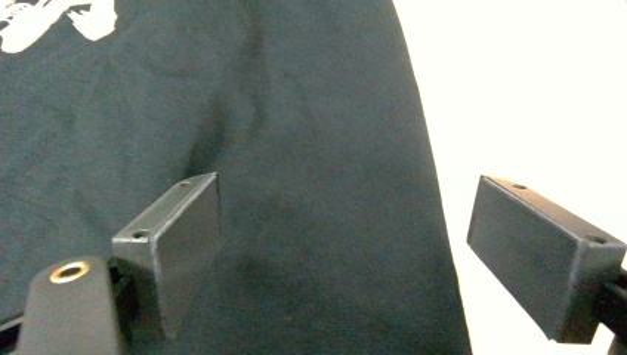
Query: Estimate depth: the black cloth @ (296, 184). (in m) Round it.
Result: Maybe 0.12 meters.
Query: How far does the camera sit from the spot at (231, 76), in m? Round it.
Result: That's 0.15 meters.
Query: Tell me the distance from the viewpoint to the spot at (482, 305). (in m) Round it.
Result: 0.10 meters or so.
Query: Checking: how far is the spot at (277, 221) from my camera right now, in m? Round it.
Result: Around 0.12 meters.
Query: distance the spot at (345, 111) and the spot at (482, 305)
(in m) Round it.
Result: My estimate is 0.09 meters.
Query: Is the spot at (354, 191) less than 0.29 meters away from where the picture was taken?
Result: yes
Query: What's the depth to the spot at (345, 111), in m? Round it.
Result: 0.14 meters or so.
